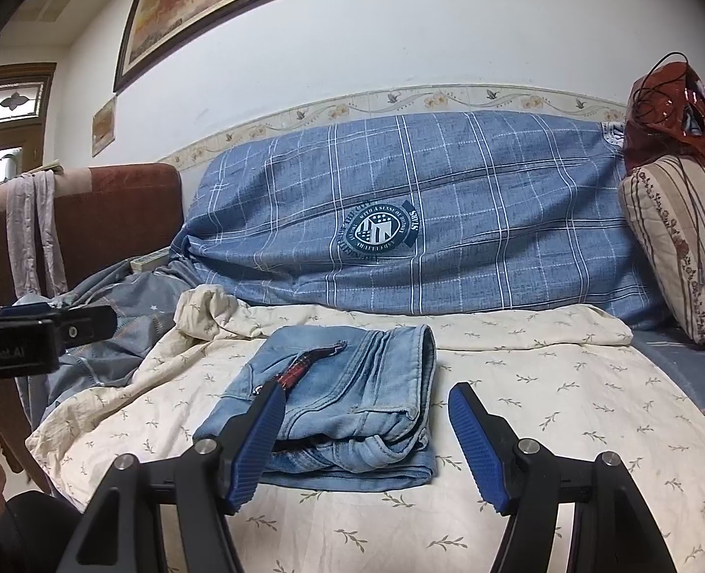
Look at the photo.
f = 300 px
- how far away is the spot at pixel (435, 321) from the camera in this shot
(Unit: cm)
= 47.8
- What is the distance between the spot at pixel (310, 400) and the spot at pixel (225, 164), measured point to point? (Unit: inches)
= 27.7
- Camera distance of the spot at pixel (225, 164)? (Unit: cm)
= 71.9
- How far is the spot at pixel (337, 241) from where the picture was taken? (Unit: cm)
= 56.3
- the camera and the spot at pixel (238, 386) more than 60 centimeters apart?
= No.
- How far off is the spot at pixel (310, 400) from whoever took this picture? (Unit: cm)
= 25.1
